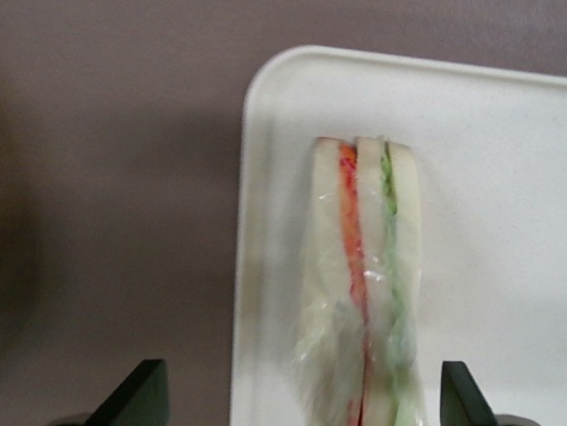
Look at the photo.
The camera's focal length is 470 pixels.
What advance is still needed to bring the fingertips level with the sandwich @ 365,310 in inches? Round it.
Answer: 1 inch
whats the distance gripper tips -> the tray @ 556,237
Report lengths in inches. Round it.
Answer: 6 inches
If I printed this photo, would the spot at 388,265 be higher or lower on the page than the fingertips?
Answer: Higher
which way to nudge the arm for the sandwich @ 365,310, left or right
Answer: Right
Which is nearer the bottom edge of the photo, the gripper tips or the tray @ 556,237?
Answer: The gripper tips
